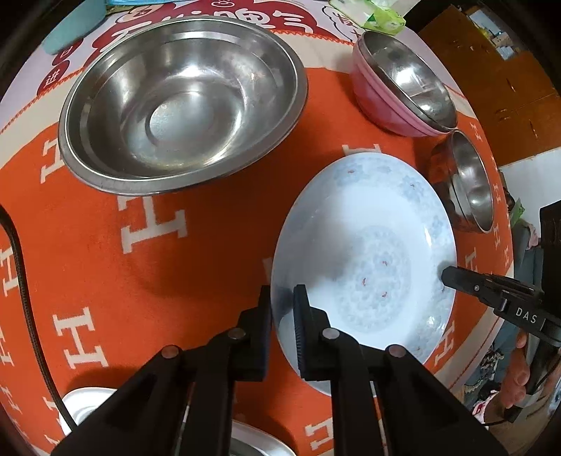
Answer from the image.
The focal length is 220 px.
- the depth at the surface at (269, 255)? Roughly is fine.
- Somewhere near 14 centimeters.
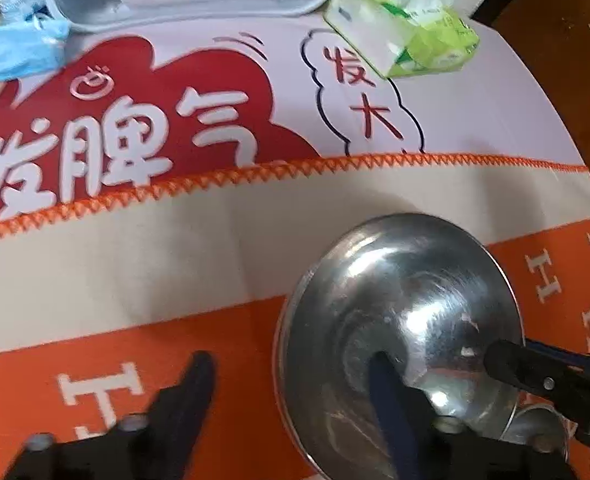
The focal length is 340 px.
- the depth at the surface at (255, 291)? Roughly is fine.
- Somewhere near 18 centimeters.
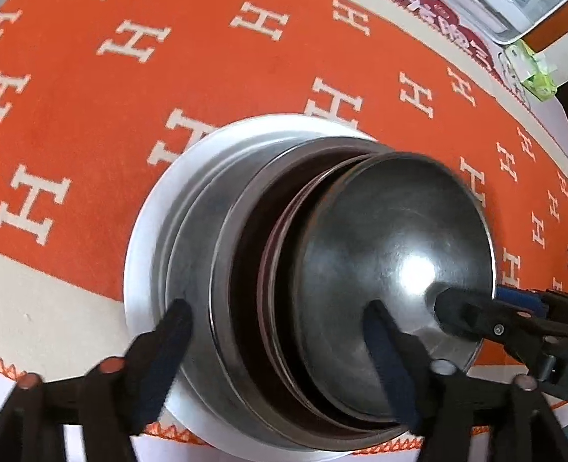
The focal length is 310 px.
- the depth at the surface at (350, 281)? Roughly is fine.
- Somewhere near 12 centimeters.
